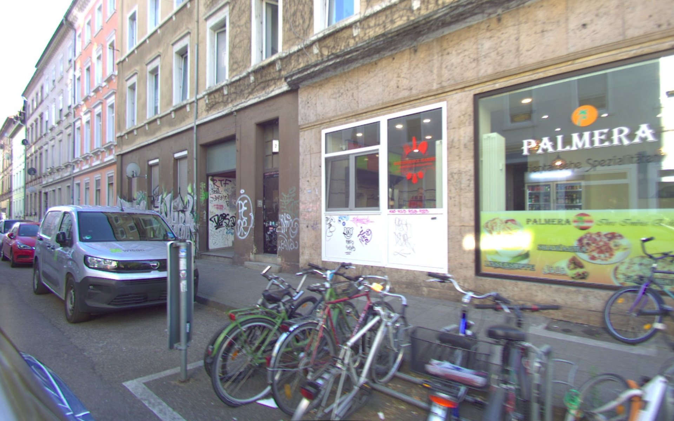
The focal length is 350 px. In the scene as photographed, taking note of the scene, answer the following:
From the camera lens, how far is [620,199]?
789 cm

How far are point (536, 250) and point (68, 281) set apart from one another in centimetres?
700

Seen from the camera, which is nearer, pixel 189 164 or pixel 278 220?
pixel 278 220

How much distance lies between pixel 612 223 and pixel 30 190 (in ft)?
137

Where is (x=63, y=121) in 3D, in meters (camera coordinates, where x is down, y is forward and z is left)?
(-6.25, 25.48, 19.56)

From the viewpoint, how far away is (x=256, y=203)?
9.41m

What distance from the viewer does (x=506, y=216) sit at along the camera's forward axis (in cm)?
518

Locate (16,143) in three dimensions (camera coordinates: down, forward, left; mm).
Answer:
(-7797, 42688, 38454)

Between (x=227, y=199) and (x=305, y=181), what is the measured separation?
17.4 feet

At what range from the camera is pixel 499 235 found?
5.26 meters

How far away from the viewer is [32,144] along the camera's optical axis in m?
35.2

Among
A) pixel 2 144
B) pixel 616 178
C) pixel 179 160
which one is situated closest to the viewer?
pixel 616 178

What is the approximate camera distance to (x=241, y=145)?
9926 millimetres

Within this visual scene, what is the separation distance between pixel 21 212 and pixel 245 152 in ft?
140

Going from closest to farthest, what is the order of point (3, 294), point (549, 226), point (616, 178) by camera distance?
1. point (549, 226)
2. point (3, 294)
3. point (616, 178)

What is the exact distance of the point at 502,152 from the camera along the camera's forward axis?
5441 millimetres

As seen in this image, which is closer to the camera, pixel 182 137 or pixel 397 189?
pixel 397 189

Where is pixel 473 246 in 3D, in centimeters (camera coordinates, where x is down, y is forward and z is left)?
(56, 540, -218)

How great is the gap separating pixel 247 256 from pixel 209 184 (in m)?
3.48

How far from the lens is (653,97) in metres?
5.47

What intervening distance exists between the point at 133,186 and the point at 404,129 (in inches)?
554

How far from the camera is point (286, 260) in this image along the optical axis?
8511 millimetres

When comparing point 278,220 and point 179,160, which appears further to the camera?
point 179,160
